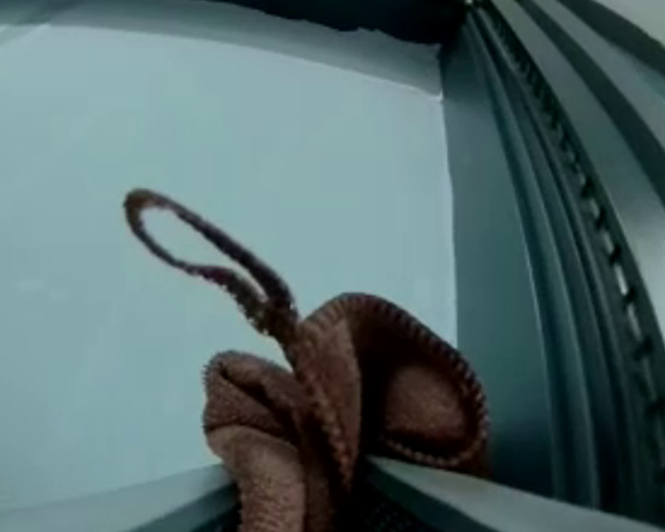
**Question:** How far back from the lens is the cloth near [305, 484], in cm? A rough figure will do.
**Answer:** 8

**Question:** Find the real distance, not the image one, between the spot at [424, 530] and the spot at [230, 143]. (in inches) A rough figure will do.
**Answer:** 8

